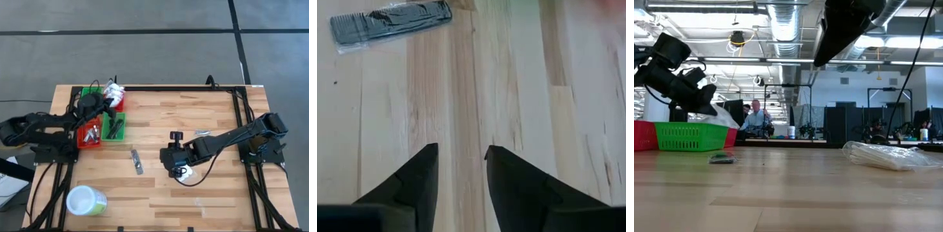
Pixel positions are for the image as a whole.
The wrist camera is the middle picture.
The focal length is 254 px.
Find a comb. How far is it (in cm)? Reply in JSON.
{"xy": [390, 21], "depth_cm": 26.0}
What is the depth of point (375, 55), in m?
0.25
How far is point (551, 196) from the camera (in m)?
0.06
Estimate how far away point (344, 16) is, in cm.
24.6
